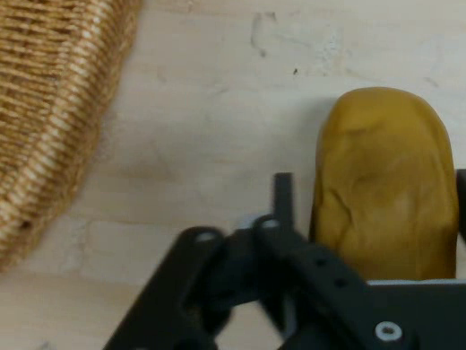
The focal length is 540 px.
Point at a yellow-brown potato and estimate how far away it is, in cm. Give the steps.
Pixel: (385, 208)
Opposite edges: (315, 183), (454, 183)
Size in pixels = 454 - 315 = 139 px
Real size ≈ 4.4 cm
Distance from the camera = focal length × real size / size in pixels = 540 × 4.4 / 139 = 17.1 cm
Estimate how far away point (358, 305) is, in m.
0.101
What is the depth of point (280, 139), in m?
0.227
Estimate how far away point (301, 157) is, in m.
0.224
